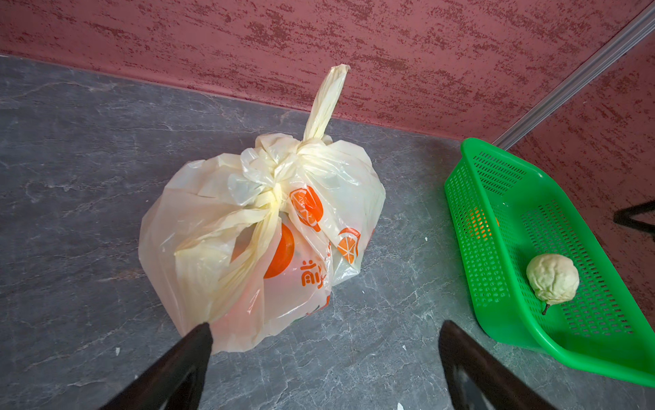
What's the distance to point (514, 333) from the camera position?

About 30 cm.

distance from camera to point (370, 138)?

About 52 cm.

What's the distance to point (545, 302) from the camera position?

About 42 cm.

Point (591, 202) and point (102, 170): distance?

About 100 cm.

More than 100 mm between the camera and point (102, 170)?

Yep.

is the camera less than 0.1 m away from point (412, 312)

Nope.

